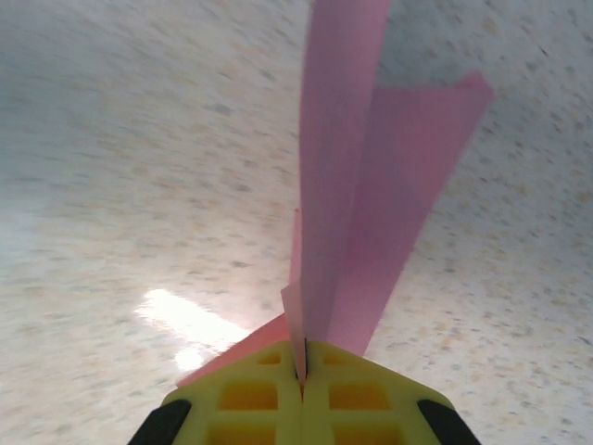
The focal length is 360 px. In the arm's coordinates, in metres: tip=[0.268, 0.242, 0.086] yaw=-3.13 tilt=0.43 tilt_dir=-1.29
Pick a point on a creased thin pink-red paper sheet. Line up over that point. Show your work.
Creased thin pink-red paper sheet: at (382, 148)
Where the gripper would land: (322, 291)
Error right in the picture ~ 0.028 m
Error up in the picture ~ 0.067 m
Picture right, in the arm's axes = (cos(yaw), sin(yaw)) = (cos(-3.13), sin(-3.13)) = (-1.000, -0.012)
Picture up, in the arm's axes = (-sin(yaw), cos(yaw)) = (0.012, -1.000)
Move = error right * picture right + error up * picture up = 0.028 * (-1.000, -0.012) + 0.067 * (0.012, -1.000) = (-0.027, -0.067) m
Goal = tip + move = (0.268, 0.242) + (-0.027, -0.067) = (0.241, 0.175) m
Distance to move = sqrt((-0.027)**2 + (-0.067)**2) = 0.072 m
Already lined up (within 0.02 m)? 0.072 >= 0.02, so no
